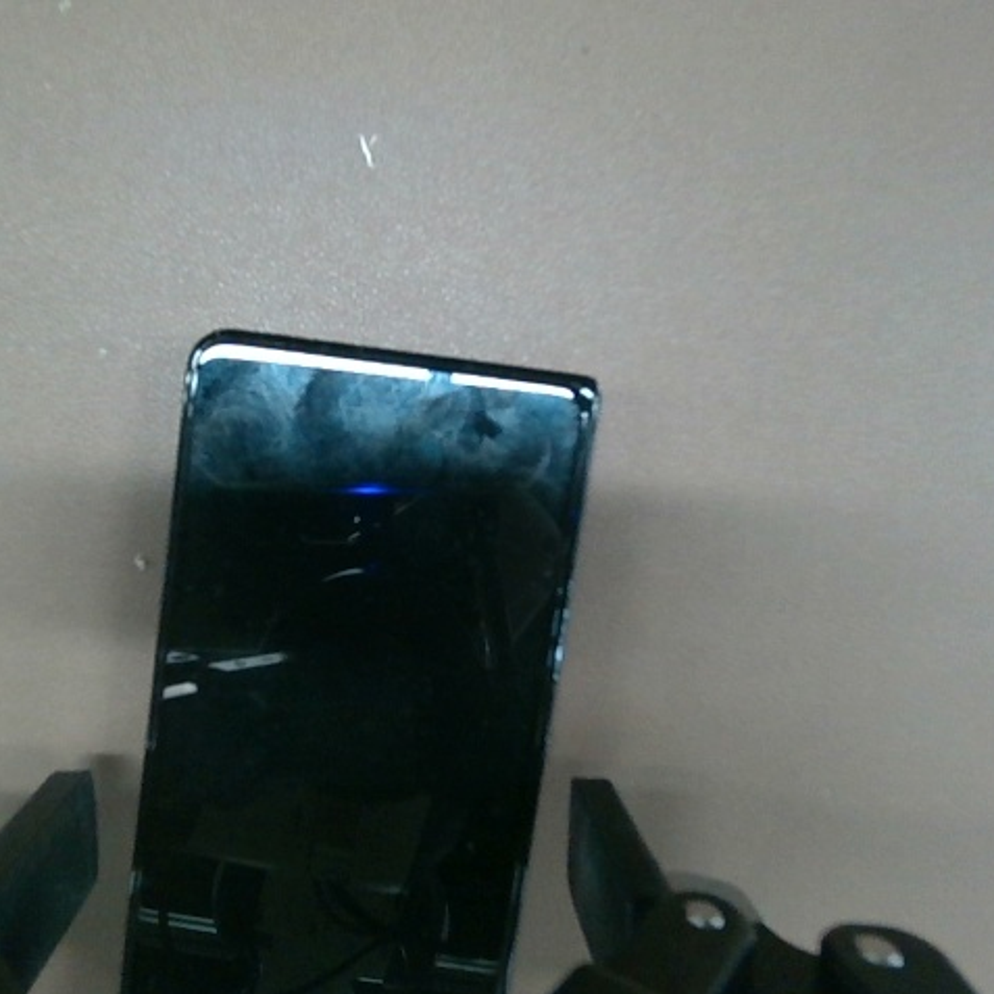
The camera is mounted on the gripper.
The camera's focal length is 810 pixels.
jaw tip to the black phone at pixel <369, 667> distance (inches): 1.5
